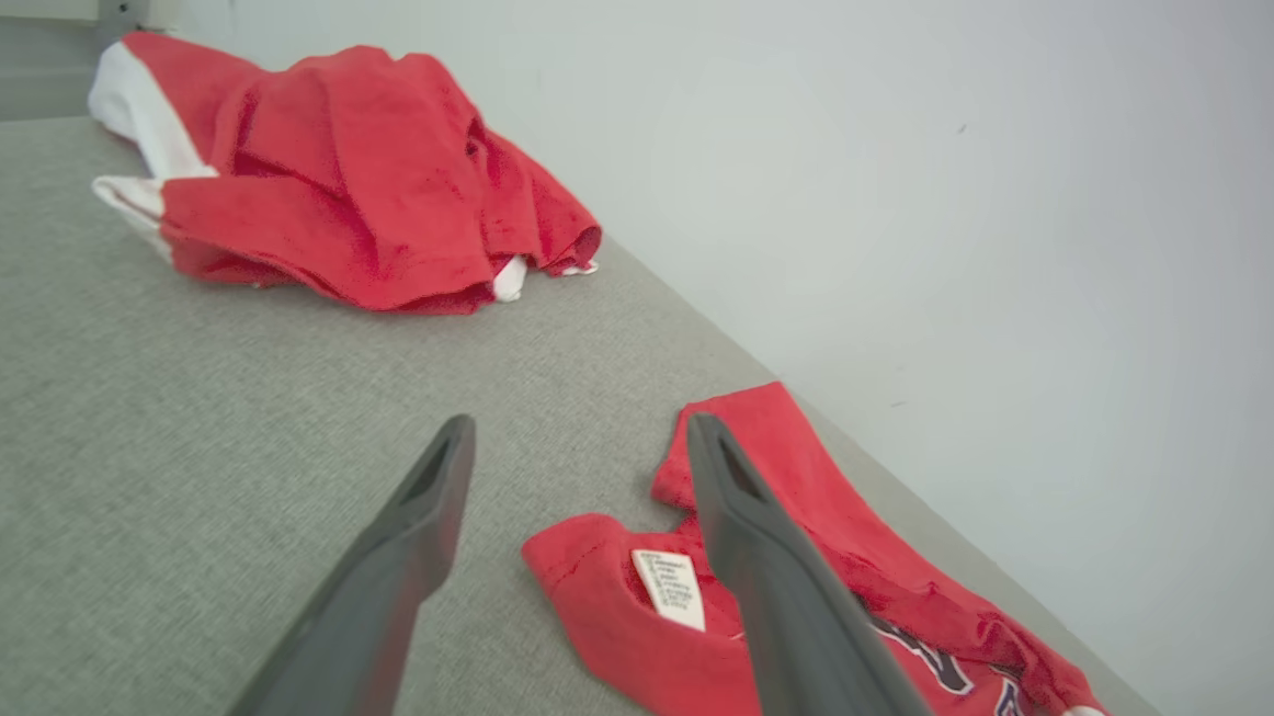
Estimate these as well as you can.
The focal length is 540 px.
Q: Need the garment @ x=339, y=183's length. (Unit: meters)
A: 0.199 meters
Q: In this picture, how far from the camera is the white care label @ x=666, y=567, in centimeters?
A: 18.5 centimeters
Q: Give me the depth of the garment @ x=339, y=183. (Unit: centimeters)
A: 22.8 centimeters
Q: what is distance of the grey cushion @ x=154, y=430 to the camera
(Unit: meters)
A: 0.153 meters
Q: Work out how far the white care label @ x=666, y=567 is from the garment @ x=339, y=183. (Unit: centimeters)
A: 20.8 centimeters
